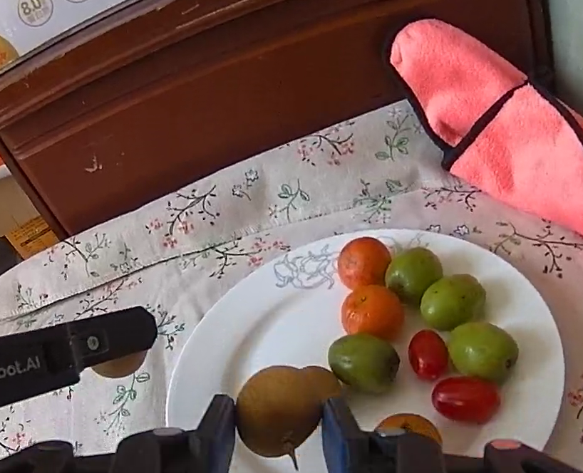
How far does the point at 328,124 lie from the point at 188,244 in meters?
0.143

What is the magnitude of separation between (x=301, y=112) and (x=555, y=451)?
297mm

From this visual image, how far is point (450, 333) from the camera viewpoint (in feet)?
0.853

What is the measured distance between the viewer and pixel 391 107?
1.293ft

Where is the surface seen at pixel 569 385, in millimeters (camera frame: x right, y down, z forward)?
(136, 69, 225)

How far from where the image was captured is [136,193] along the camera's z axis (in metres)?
0.428

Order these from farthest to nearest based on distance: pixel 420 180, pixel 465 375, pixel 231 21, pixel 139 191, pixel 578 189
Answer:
pixel 139 191 > pixel 420 180 > pixel 231 21 > pixel 578 189 > pixel 465 375

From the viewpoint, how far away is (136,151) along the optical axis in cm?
40.7

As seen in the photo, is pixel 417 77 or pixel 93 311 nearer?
pixel 417 77

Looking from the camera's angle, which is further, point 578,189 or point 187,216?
point 187,216

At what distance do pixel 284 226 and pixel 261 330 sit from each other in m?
0.111

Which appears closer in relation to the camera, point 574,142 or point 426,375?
point 426,375

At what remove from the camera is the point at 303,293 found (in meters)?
0.322

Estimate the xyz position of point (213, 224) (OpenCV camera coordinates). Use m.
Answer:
(-0.059, -0.009, 0.399)

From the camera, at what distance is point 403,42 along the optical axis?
35.5 centimetres

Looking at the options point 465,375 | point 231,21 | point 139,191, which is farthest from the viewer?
point 139,191

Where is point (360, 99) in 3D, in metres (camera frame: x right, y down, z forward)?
(0.054, -0.107, 0.400)

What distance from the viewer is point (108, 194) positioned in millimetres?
427

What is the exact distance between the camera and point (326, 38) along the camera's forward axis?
1.213 feet

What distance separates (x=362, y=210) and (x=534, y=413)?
0.210 m

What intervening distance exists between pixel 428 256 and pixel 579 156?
0.121 meters

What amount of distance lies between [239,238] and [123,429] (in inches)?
6.75

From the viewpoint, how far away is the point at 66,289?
16.29 inches
